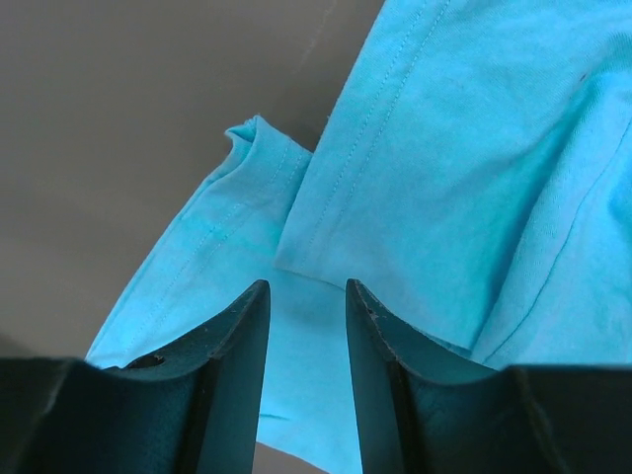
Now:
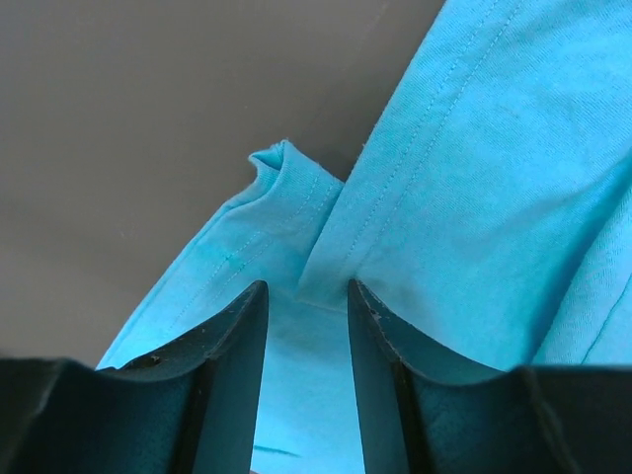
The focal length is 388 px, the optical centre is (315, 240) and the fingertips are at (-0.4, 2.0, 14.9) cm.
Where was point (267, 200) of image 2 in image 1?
[243, 170]
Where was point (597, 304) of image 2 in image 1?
[545, 252]
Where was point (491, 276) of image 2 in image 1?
[451, 235]
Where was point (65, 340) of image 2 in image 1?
[58, 317]
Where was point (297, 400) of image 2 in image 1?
[282, 365]
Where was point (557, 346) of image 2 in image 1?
[512, 292]
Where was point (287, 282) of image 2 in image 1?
[267, 251]
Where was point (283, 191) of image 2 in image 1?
[257, 160]
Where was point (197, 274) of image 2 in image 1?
[183, 246]
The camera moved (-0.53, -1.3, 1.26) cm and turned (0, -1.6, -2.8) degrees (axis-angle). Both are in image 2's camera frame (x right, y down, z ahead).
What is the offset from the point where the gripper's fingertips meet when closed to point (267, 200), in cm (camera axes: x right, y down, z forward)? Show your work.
In image 1: (243, 170)
Lens distortion: small
With the camera's turn undone = (243, 170) rotated by (0, 1.6, 2.8) degrees = (258, 167)
Shift in y = 167 - 200 = -33 px
Pixels from centre = 167 - 240 = -73 px
Depth = (focal length × move down - pixels from centre × move ahead) / shift = (388 × (-1.3) - (-73) × 1.26) / (-33) = (-504.4 - (-91.98)) / (-33) = -412.42 / (-33) = 12.5 cm
Right of the camera = (x - centre x) × depth / focal length = (267 - 315) × 12.5 / 388 = -1.5 cm
Down from the camera = (y - centre y) × depth / focal length = (200 - 240) × 12.5 / 388 = -1.3 cm
Offset = (right, down, depth) - fingertips = (-1.5, -1.3, 12.5) - (-0.4, 2.0, 14.9) = (-1.1, -3.3, -2.4) cm
Between the fingers? no
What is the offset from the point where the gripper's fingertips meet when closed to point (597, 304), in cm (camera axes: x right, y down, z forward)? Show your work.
In image 1: (545, 252)
Lens distortion: small
With the camera's turn undone = (545, 252) rotated by (0, 1.6, 2.8) degrees = (559, 264)
Shift in y = 264 - 304 = -40 px
Pixels from centre = 264 - 240 = 24 px
Depth = (focal length × move down - pixels from centre × move ahead) / shift = (388 × (-1.3) - 24 × 1.26) / (-40) = (-504.4 - 30.24) / (-40) = -534.64 / (-40) = 13.4 cm
Right of the camera = (x - centre x) × depth / focal length = (597 - 315) × 13.4 / 388 = 9.7 cm
Down from the camera = (y - centre y) × depth / focal length = (304 - 240) × 13.4 / 388 = 2.2 cm
Offset = (right, down, depth) - fingertips = (9.7, 2.2, 13.4) - (-0.4, 2.0, 14.9) = (10.1, 0.2, -1.5) cm
Between the fingers? no
